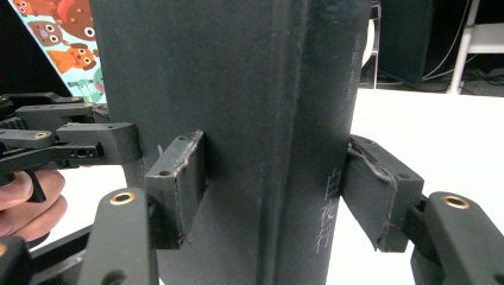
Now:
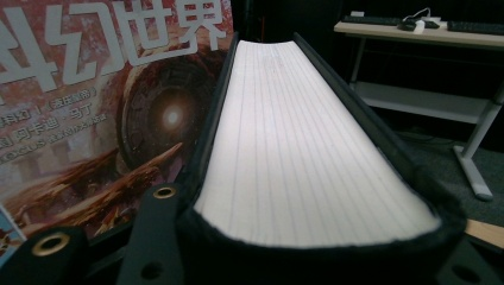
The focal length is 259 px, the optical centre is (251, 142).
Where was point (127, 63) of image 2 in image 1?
out of view
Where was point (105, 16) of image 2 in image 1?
out of view
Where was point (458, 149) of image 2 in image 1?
out of view
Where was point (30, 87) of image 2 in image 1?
out of view
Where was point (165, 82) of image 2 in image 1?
out of view
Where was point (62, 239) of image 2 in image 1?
on the gripper
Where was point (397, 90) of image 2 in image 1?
out of view
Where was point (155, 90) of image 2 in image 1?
out of view
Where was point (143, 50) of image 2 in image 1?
out of view
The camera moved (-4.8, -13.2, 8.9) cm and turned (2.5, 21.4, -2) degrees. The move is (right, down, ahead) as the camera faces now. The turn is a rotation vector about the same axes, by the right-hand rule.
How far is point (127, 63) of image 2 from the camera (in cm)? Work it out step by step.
In image 1: out of view, so can't triangulate
Depth: about 17.5 cm
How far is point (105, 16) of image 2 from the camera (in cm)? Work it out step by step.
In image 1: out of view, so can't triangulate
Depth: about 15.6 cm
